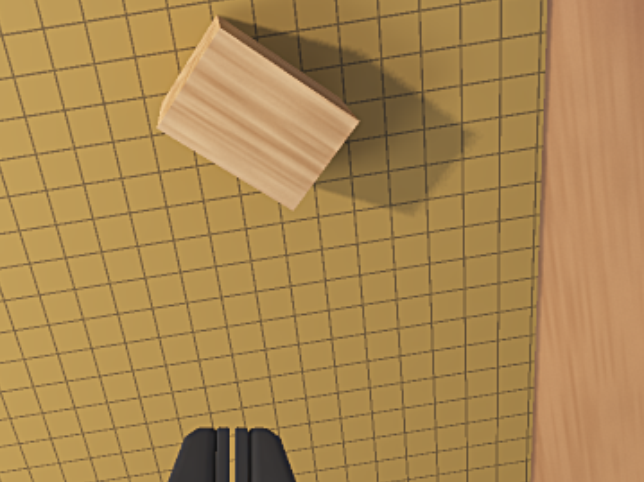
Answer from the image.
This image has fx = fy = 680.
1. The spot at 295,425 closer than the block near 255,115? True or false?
false
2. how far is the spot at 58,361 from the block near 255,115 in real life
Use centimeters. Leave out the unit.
13.0
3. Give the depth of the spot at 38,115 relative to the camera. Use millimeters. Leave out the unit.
215
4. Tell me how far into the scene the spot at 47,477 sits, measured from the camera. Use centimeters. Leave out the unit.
27.8
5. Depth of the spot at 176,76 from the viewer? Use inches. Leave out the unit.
8.6
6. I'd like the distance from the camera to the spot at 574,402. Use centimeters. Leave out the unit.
30.7
